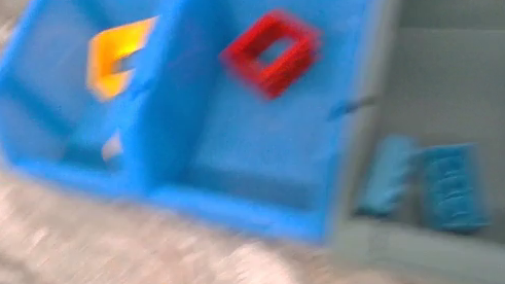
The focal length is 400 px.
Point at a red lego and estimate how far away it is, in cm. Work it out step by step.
Position in the image: (277, 26)
Opposite edges: (245, 78), (304, 23)
Size in pixels = √((304 - 245)² + (78 - 23)²) = 81 px
Real size ≈ 7.1 cm
Depth = focal length · real size / size in pixels = 400 · 7.1 / 81 = 35.1 cm
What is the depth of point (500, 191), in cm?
29.6
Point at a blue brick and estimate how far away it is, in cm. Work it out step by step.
Position in the image: (455, 208)
Opposite edges: (447, 146), (459, 231)
Size in pixels = √((459 - 447)² + (231 - 146)²) = 86 px
Real size ≈ 6.4 cm
Depth = focal length · real size / size in pixels = 400 · 6.4 / 86 = 29.8 cm
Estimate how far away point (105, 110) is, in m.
0.446
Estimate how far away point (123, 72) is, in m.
0.450
